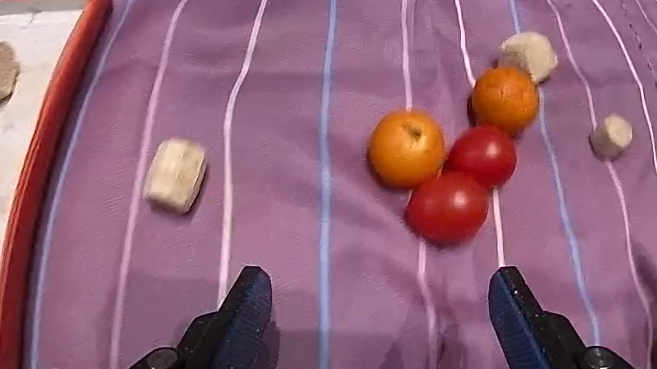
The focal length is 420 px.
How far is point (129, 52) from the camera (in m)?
0.194
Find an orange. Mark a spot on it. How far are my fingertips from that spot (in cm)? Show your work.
Where the fingertips would meet: at (380, 273), depth ≈ 13.1 cm
Orange: at (407, 151), depth ≈ 17.9 cm
Ahead = object depth - fingertip depth = 17.9 - 13.1 = 4.8 cm
Right of the fingertips ≈ 1.2 cm
Down from the fingertips ≈ -4.0 cm
Total distance = √(ahead² + right² + down²) = √(4.8² + 1.2² + (-4.0)²) = 6.4 cm
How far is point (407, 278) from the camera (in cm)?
17.5
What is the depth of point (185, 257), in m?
0.161
